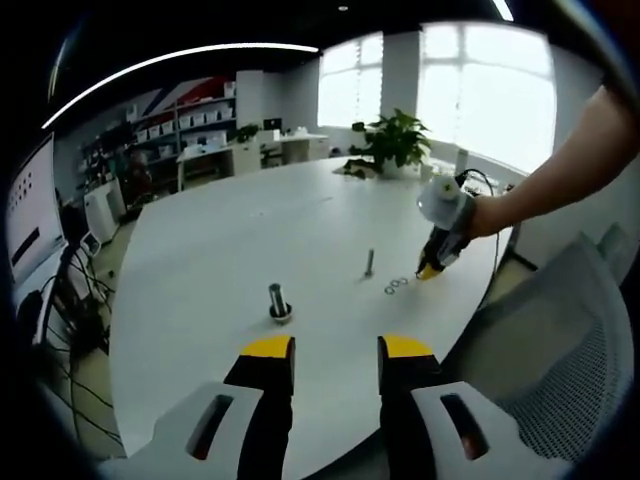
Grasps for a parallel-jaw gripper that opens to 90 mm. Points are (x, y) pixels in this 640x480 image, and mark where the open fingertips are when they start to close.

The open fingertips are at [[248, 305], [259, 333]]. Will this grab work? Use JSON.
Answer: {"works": false, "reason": "misses"}

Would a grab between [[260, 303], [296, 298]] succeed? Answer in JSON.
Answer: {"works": true}

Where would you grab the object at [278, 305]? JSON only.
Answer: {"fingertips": [[262, 299], [293, 305]]}

